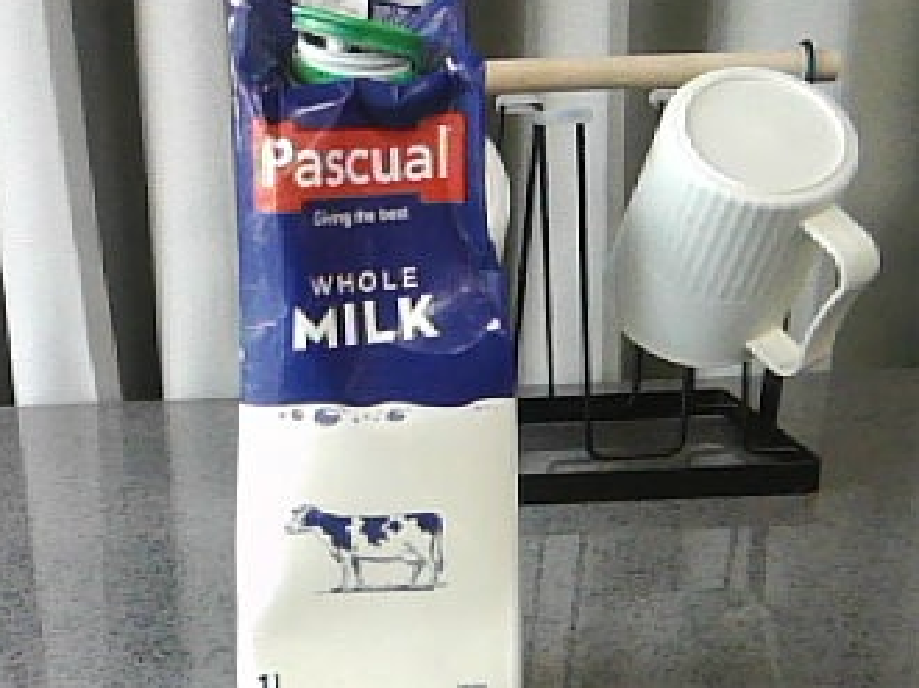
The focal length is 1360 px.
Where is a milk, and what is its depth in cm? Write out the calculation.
Pixel: (374, 413)
Edge pixels: (242, 387), (515, 384)
Apparent size = √((515 - 242)² + (387 - 384)²) = 273 px
Real size ≈ 6.4 cm
Distance from the camera = focal length · real size / apparent size = 1360 · 6.4 / 273 = 31.9 cm
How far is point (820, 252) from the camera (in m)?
0.535
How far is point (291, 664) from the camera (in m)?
0.346
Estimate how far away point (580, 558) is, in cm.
51.4
